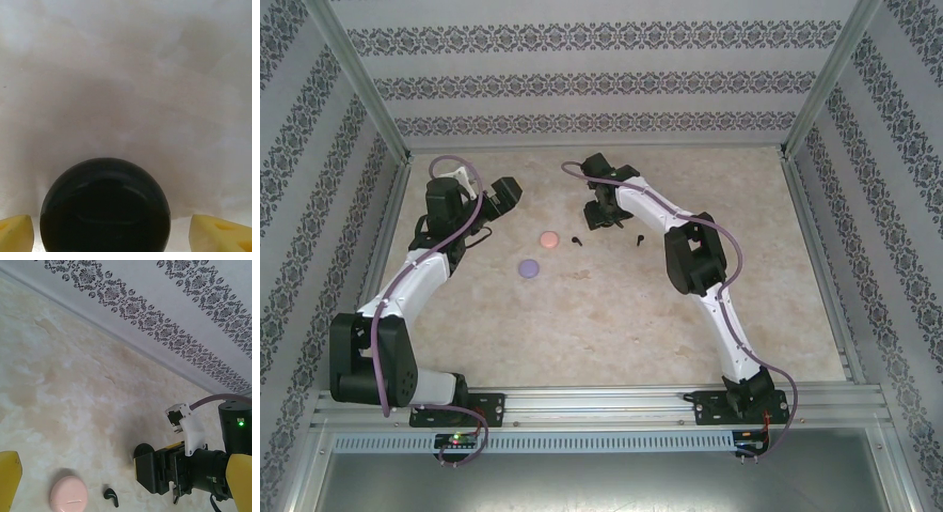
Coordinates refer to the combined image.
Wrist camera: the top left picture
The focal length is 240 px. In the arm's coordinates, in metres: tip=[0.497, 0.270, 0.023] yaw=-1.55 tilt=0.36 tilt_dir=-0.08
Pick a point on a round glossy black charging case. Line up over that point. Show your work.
Round glossy black charging case: pixel (105, 219)
Spot straight below the gripper: (111, 226)
Gap right in the picture: about -0.003 m
Gap up in the picture: about 0.008 m
Picture right, in the arm's axes = (cos(yaw), sin(yaw)) = (cos(-1.55), sin(-1.55)) = (0.021, -1.000)
Picture up, in the arm's axes = (-sin(yaw), cos(yaw)) = (1.000, 0.021)
Move = gap right * picture right + gap up * picture up = -0.003 * (0.021, -1.000) + 0.008 * (1.000, 0.021) = (0.008, 0.003) m
Target = tip + move = (0.497, 0.270) + (0.008, 0.003) = (0.505, 0.273) m
Distance to move = sqrt(0.008^2 + 0.003^2) = 0.009 m
Lined up before the move (within 0.02 m)? 0.009 < 0.02, so yes
